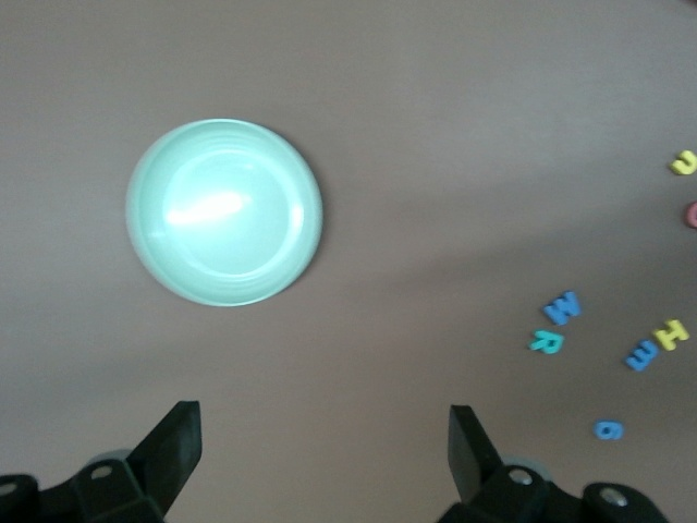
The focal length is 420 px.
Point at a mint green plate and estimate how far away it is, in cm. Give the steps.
Pixel: (223, 202)
Edge pixels: (126, 212), (321, 212)
Apparent size = 321 - 126 = 195 px
Real size ≈ 20.6 cm
Distance = focal length · real size / apparent size = 420 · 20.6 / 195 = 44.4 cm
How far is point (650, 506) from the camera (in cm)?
9.4
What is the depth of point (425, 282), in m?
0.501
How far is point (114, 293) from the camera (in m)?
0.482
